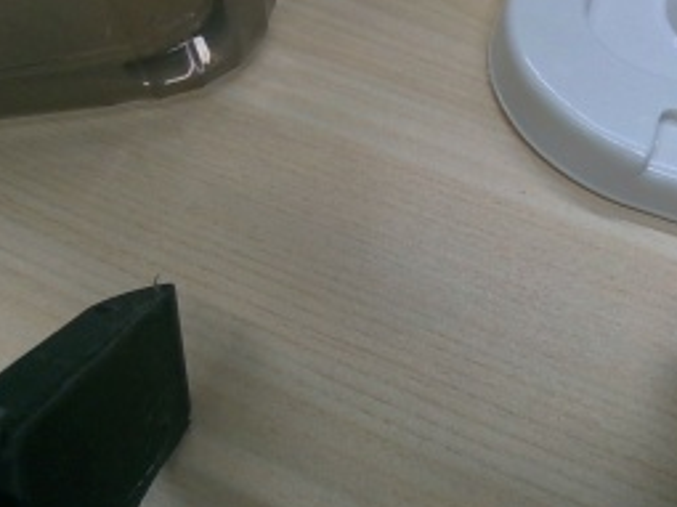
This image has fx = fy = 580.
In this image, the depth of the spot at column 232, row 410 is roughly 100mm.
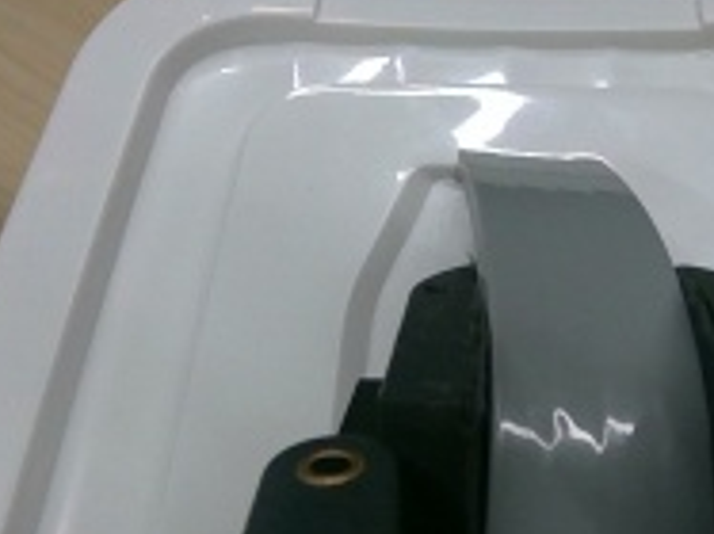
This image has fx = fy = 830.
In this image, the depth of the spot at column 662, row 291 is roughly 98mm.
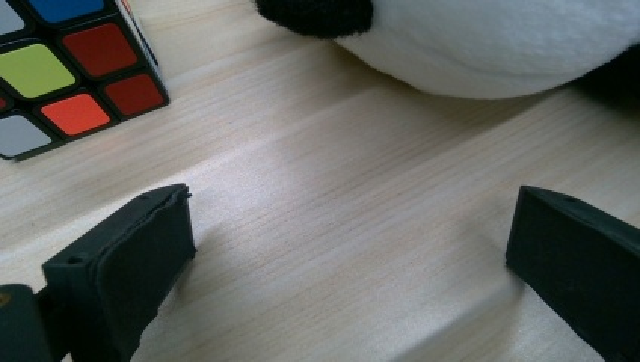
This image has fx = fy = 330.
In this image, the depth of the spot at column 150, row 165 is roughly 111mm.
